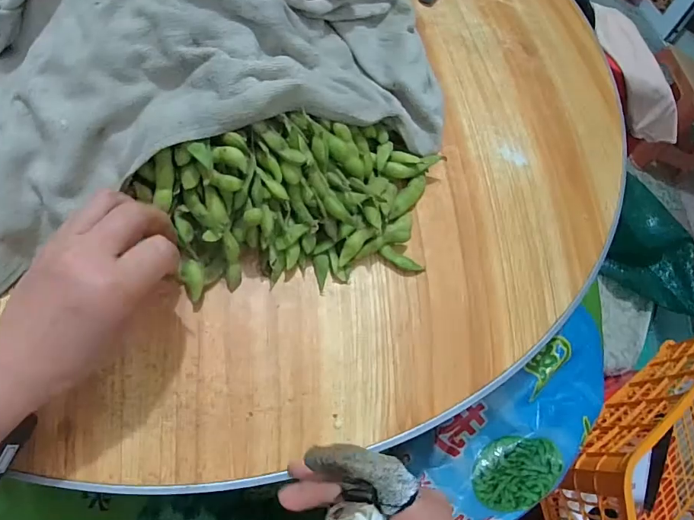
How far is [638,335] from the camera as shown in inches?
30.85

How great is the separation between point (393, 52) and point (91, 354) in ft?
1.164

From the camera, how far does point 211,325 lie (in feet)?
1.004

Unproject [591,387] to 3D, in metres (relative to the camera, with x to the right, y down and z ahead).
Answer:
(0.288, 0.123, 0.467)

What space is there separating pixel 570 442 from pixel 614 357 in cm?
42.9

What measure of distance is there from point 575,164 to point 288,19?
0.302m

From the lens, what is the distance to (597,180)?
1.431 feet

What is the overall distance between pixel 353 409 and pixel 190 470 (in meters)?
0.118

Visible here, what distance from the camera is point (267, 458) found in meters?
0.283

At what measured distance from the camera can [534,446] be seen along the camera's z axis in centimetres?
42.6

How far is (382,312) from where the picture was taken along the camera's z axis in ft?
1.104

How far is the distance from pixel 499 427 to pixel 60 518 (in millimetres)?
433

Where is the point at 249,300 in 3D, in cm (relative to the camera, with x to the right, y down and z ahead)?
(-6.8, 2.8, 31.9)

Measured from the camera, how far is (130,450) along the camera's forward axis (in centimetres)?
26.4

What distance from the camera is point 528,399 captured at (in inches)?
17.79

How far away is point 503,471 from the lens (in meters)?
0.420

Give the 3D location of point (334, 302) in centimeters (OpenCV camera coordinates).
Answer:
(-0.9, 3.0, 33.1)
